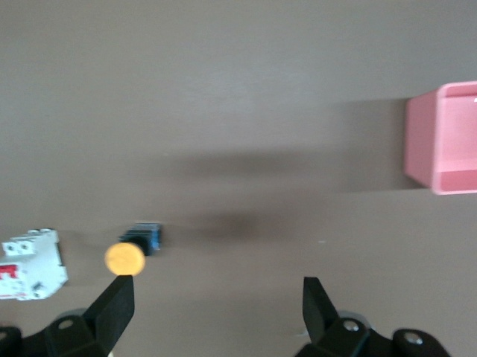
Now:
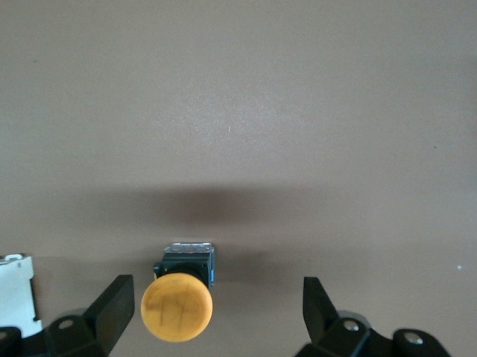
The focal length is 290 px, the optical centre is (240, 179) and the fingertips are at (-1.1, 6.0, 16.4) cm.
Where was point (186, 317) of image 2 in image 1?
[128, 264]
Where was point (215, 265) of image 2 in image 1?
[159, 237]
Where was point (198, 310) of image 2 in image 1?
[134, 261]
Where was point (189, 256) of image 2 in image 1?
[141, 232]
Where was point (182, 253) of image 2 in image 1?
[137, 231]
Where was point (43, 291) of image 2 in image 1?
[64, 250]
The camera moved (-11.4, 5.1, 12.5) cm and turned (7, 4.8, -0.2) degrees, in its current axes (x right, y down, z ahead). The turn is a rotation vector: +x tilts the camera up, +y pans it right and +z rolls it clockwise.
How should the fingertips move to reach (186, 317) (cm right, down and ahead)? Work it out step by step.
Match in image 1: (128, 264)
Lens distortion: small
Corrected for the turn = (128, 264) rotated by (-7, -4.8, 0.2) degrees = (93, 308)
Parallax in x = 93 - 186 = -93 px
Pixels from centre = 93 - 240 = -147 px
Depth = (focal length * move right - pixels from centre * move ahead) / parallax = (290 * (-11.4) - (-147) * 12.5) / (-93) = (-3306 - (-1837.5)) / (-93) = -1468.5 / (-93) = 15.8 cm
Right of the camera = (x - centre x) * depth / focal length = (186 - 240) * 15.8 / 290 = -2.9 cm
Down from the camera = (y - centre y) * depth / focal length = (317 - 179) * 15.8 / 290 = 7.5 cm
Offset = (right, down, depth) - fingertips = (-2.9, 7.5, 15.8) - (-1.1, 6.0, 16.4) = (-1.8, 1.5, -0.6) cm
Between the fingers? maybe
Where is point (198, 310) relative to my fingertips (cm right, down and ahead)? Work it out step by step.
Match in image 1: (134, 261)
Lens distortion: small
Corrected for the turn = (134, 261) rotated by (-7, -4.8, 0.2) degrees = (100, 304)
Parallax in x = 100 - 198 = -98 px
Pixels from centre = 100 - 240 = -140 px
Depth = (focal length * move right - pixels from centre * move ahead) / parallax = (290 * (-11.4) - (-140) * 12.5) / (-98) = (-3306 - (-1750)) / (-98) = -1556 / (-98) = 15.9 cm
Right of the camera = (x - centre x) * depth / focal length = (198 - 240) * 15.9 / 290 = -2.3 cm
Down from the camera = (y - centre y) * depth / focal length = (310 - 179) * 15.9 / 290 = 7.2 cm
Offset = (right, down, depth) - fingertips = (-2.3, 7.2, 15.9) - (-1.1, 6.0, 16.4) = (-1.2, 1.2, -0.5) cm
Between the fingers? maybe
